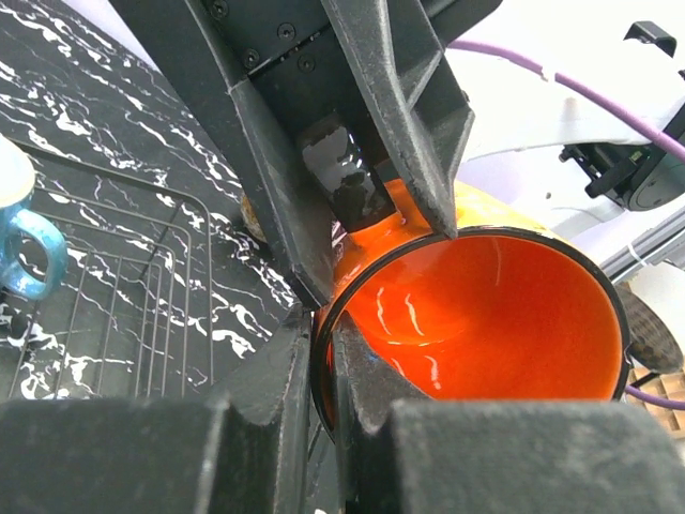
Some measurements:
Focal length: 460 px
Operator: What depth would a depth sensor at the camera report for the dish rack seen at (152,269) in centimeters? Use a full sentence.
Robot: The dish rack seen at (152,269) sits 51.0 cm from the camera.
Operator: What depth would a depth sensor at the camera report for the orange cup seen at (483,312) in centimeters? Use a full sentence.
Robot: The orange cup seen at (483,312) sits 17.3 cm from the camera.
Operator: What depth would a depth sensor at the camera report for the spot at (47,62) in centimeters? Use a full sentence.
Robot: The spot at (47,62) sits 62.7 cm from the camera.
Operator: What depth would a depth sensor at the camera report for the spot at (552,334) in centimeters? Use a full sentence.
Robot: The spot at (552,334) sits 15.0 cm from the camera.
Operator: What depth would a depth sensor at the camera report for the spot at (505,140) in centimeters? Use a full sentence.
Robot: The spot at (505,140) sits 32.3 cm from the camera.
